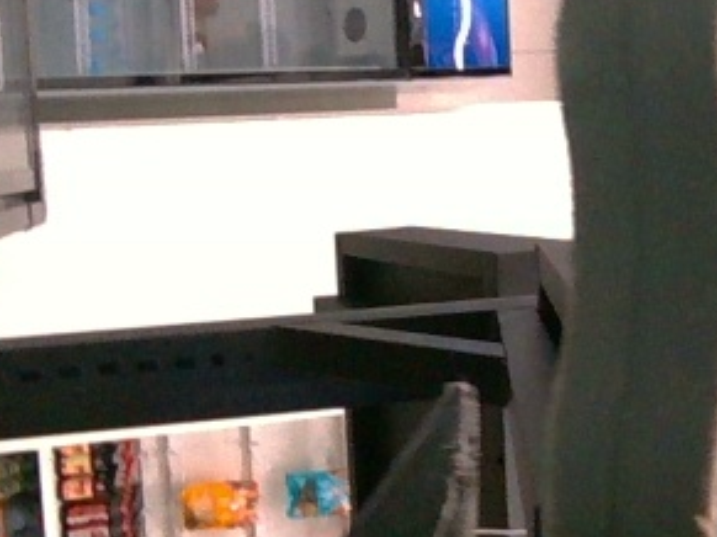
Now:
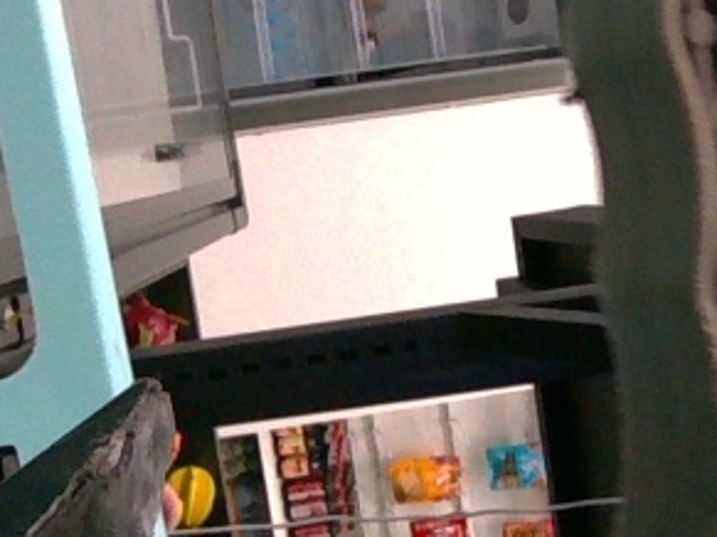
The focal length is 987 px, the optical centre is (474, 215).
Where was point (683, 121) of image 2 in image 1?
moved
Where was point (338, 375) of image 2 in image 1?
[132, 389]
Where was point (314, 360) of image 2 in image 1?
[106, 371]
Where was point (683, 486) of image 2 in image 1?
moved
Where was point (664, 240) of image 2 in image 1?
moved
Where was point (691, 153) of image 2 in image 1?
moved
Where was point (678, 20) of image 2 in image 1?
moved
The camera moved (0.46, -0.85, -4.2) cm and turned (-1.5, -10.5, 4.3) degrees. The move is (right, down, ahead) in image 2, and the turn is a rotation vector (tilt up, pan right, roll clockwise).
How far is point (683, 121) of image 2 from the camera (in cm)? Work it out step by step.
Match in image 1: it moved, so can't triangulate
Depth by eye: about 7.7 cm
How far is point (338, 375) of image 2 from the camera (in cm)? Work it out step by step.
Match in image 1: (132, 389)
Lens distortion: small
Without the rotation = (132, 389) rotated by (1.5, 10.5, -4.3) degrees = (338, 373)
Disparity in y = 373 - 375 = -2 px, too small to triangulate
Depth by eye: about 73.2 cm
